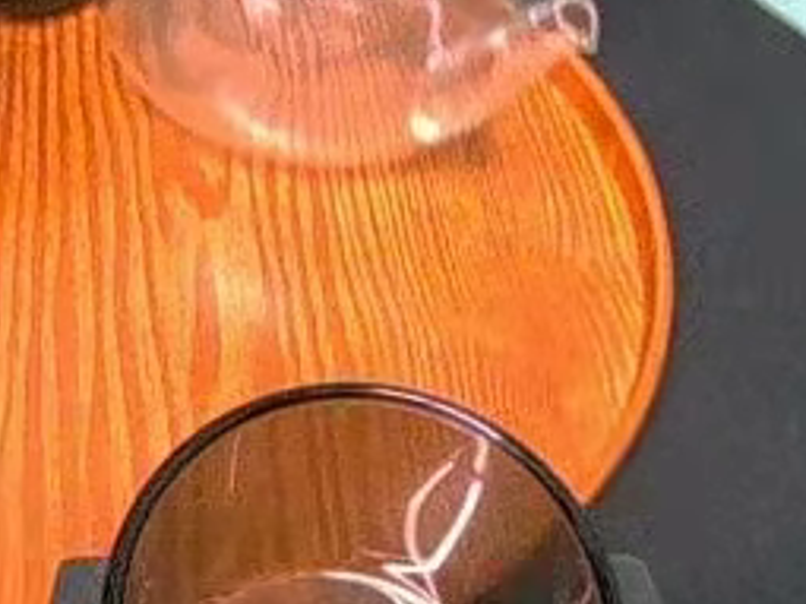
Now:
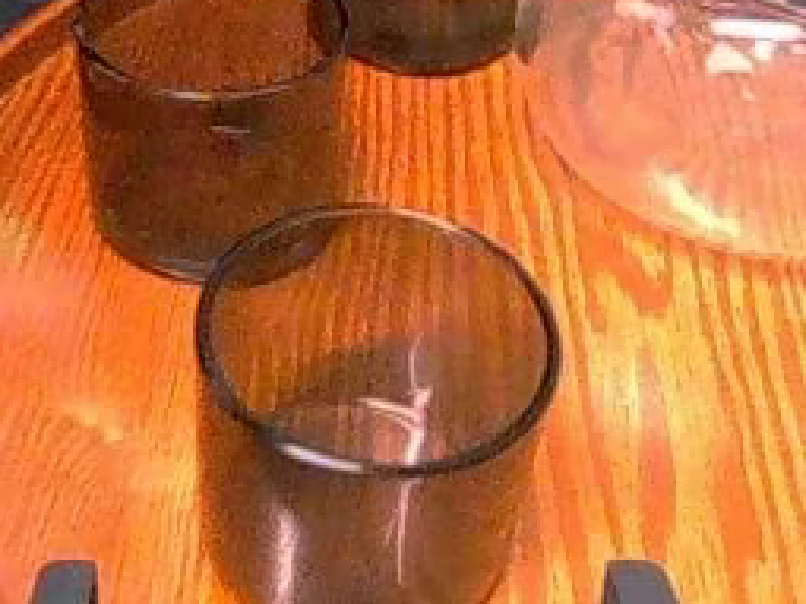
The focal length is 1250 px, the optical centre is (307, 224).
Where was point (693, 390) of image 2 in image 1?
[242, 276]
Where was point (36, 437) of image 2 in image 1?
out of view
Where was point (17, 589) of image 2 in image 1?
out of view
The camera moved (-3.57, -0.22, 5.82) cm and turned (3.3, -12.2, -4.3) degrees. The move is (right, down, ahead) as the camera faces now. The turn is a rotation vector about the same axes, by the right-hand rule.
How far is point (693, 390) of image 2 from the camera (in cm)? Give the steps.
In image 1: (242, 276)
Lens distortion: small
Corrected for the turn = (242, 276) rotated by (-3.3, 12.2, 4.3) degrees = (504, 355)
Parallax in x = 504 − 693 = -189 px
Pixels from centre = 504 − 307 = 197 px
Depth = (focal length × move right − pixels from centre × move ahead) / parallax = (1250 × (-3.57) − 197 × 5.82) / (-189) = (-4462.5 − 1146.54) / (-189) = -5609.04 / (-189) = 29.7 cm
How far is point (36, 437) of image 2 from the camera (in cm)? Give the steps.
In image 1: out of view, so can't triangulate
Estimated depth ≈ 27.3 cm
